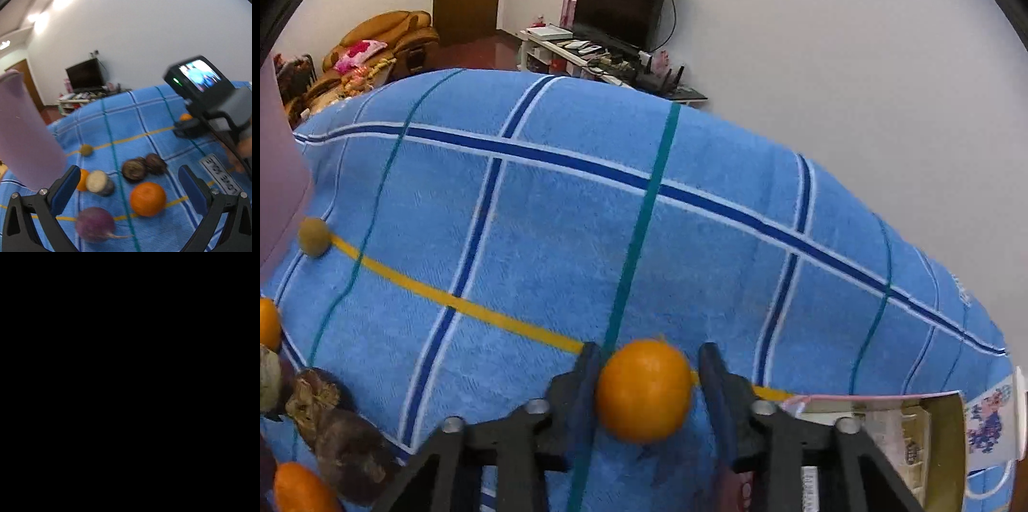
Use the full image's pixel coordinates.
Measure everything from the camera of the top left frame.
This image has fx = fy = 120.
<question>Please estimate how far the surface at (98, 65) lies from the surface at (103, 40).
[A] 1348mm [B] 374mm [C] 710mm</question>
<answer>[B] 374mm</answer>
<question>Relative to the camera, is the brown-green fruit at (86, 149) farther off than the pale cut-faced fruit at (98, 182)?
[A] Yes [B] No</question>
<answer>[A] Yes</answer>
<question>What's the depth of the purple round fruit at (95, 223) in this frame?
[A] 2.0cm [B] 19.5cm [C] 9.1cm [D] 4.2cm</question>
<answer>[C] 9.1cm</answer>
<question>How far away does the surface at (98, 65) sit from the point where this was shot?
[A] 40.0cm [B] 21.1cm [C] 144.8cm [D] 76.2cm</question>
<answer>[C] 144.8cm</answer>
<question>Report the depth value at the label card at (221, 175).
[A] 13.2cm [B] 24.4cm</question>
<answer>[A] 13.2cm</answer>
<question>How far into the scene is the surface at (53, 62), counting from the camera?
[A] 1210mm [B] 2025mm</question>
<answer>[B] 2025mm</answer>
